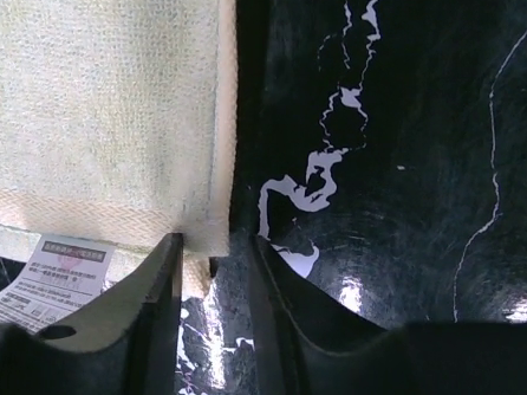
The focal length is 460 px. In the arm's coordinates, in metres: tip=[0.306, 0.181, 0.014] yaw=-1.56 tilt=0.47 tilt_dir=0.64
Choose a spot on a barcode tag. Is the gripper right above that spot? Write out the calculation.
Barcode tag: pixel (62, 278)
Going straight down, the gripper lands at: (214, 246)
Offset right in the image: about -0.046 m
Offset up in the image: about -0.009 m
Image right, in the arm's axes = (cos(yaw), sin(yaw)) = (cos(-1.56), sin(-1.56)) = (0.011, -1.000)
Image up, in the arm's axes = (-sin(yaw), cos(yaw)) = (1.000, 0.011)
Move = offset right * image right + offset up * image up = -0.046 * (0.011, -1.000) + (-0.009) * (1.000, 0.011) = (-0.010, 0.046) m
Goal = tip + move = (0.306, 0.181) + (-0.010, 0.046) = (0.296, 0.227) m
Distance to move = sqrt((-0.010)^2 + 0.046^2) = 0.047 m
Lined up (within 0.02 m)? 0.047 >= 0.02, so no
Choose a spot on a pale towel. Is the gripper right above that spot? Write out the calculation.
Pale towel: pixel (38, 47)
Going straight down, the gripper lands at: (214, 246)
Offset right in the image: about -0.049 m
Offset up in the image: about 0.062 m
Image right, in the arm's axes = (cos(yaw), sin(yaw)) = (cos(-1.56), sin(-1.56)) = (0.011, -1.000)
Image up, in the arm's axes = (-sin(yaw), cos(yaw)) = (1.000, 0.011)
Move = offset right * image right + offset up * image up = -0.049 * (0.011, -1.000) + 0.062 * (1.000, 0.011) = (0.061, 0.050) m
Goal = tip + move = (0.306, 0.181) + (0.061, 0.050) = (0.367, 0.231) m
Distance to move = sqrt(0.061^2 + 0.050^2) = 0.079 m
Lined up (within 0.02 m)? 0.079 >= 0.02, so no
